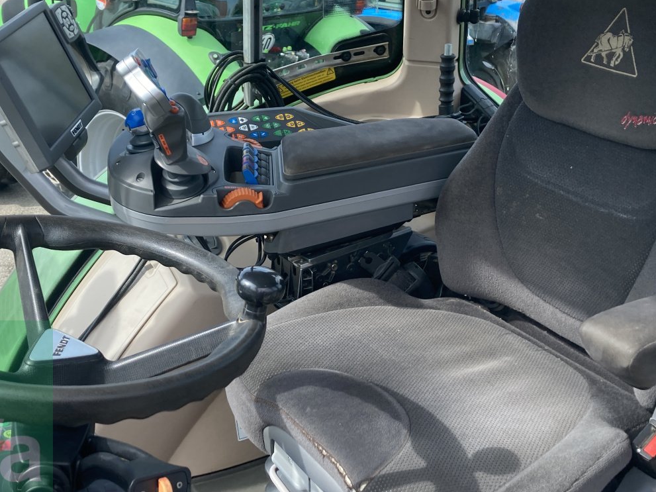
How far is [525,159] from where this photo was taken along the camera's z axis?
156 cm

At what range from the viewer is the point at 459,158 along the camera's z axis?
181 centimetres

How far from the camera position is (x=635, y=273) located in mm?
1399

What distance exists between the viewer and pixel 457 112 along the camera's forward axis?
218 cm

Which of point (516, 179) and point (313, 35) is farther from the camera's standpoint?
point (313, 35)

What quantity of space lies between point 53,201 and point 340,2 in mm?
1577

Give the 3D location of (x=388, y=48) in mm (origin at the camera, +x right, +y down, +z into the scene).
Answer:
(184, -598, 2441)

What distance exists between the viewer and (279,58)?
267 centimetres

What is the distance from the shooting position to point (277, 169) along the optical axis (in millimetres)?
1645

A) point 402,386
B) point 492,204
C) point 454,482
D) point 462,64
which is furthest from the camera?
point 462,64

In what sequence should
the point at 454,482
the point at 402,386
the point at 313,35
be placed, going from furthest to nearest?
the point at 313,35, the point at 402,386, the point at 454,482

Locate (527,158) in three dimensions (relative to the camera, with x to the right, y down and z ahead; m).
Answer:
(0.38, -0.17, 1.56)

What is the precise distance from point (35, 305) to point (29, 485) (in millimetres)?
197

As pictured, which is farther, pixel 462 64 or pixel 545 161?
pixel 462 64

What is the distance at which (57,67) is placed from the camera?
1.63 meters

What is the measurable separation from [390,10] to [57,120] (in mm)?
1238

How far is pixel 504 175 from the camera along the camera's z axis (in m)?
1.59

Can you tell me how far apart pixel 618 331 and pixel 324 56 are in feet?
5.57

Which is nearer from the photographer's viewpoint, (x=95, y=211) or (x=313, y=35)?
(x=95, y=211)

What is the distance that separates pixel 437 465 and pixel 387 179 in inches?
27.1

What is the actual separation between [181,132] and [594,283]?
81 cm

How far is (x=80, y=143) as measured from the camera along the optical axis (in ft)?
5.49

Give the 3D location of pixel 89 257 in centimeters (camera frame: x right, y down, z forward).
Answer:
(-53, 3, 176)
